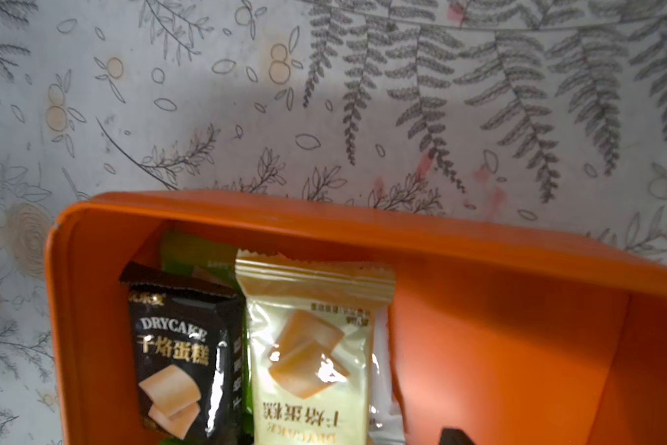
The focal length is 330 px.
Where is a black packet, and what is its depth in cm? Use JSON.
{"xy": [186, 313], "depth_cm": 12.2}
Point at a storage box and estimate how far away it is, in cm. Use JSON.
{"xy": [607, 370], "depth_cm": 11.9}
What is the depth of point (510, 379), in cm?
12.8
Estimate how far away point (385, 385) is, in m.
0.129
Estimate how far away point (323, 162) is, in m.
0.132
